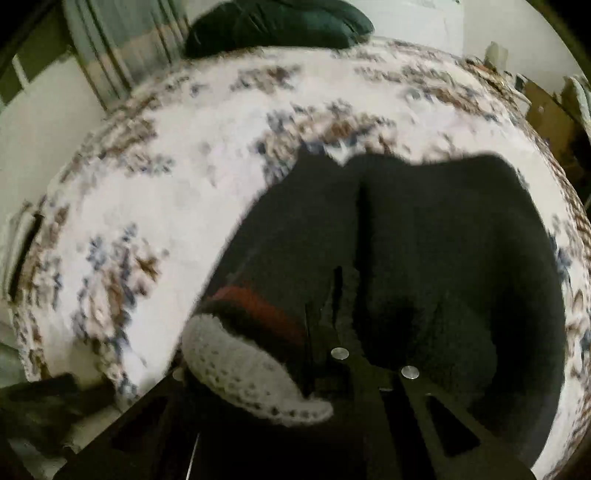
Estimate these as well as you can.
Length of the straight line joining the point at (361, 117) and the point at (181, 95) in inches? 21.5 inches
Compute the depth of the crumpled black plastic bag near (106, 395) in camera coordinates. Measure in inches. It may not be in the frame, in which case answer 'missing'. missing
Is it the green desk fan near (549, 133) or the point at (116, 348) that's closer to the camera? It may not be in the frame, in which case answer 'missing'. missing
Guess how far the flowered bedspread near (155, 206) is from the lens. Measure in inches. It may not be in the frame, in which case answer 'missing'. 11.5 inches
